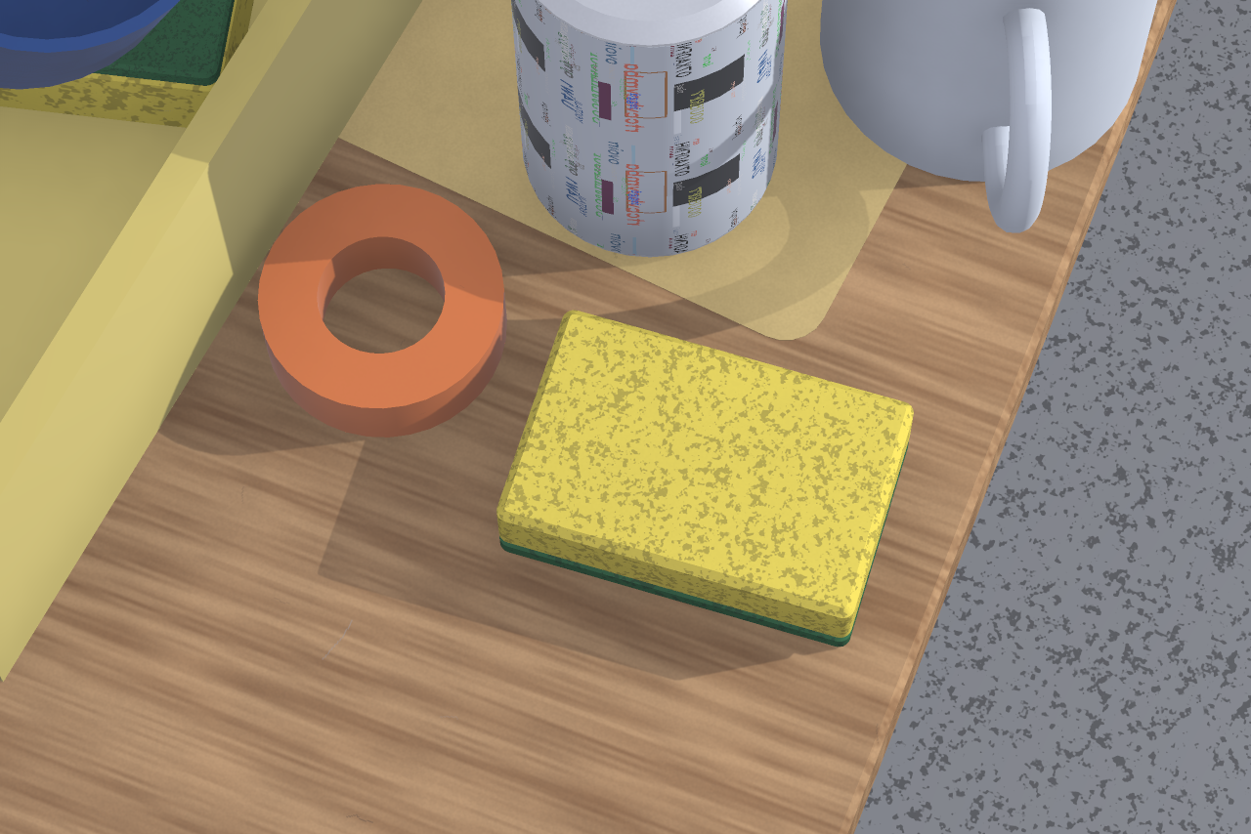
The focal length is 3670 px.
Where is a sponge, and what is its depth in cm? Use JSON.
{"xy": [705, 478], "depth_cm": 89.1}
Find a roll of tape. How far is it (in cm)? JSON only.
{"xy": [362, 246], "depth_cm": 92.5}
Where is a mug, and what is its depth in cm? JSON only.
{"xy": [966, 77], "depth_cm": 89.7}
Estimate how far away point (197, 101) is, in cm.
93.4
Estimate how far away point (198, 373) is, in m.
0.929
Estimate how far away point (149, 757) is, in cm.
89.0
